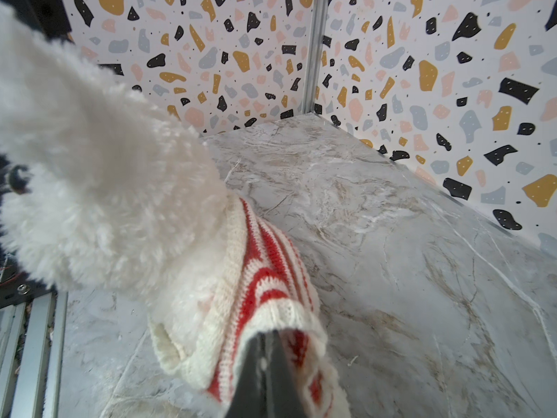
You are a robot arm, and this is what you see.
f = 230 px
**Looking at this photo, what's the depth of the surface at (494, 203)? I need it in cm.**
50.1 centimetres from the camera.

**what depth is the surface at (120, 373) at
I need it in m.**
Its depth is about 0.262 metres.

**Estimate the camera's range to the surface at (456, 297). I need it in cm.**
36.0 centimetres, roughly.

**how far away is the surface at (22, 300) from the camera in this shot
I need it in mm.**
305 millimetres, roughly.

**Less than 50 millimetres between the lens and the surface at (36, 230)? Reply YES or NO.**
NO

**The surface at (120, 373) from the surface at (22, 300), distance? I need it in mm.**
187 millimetres or so.

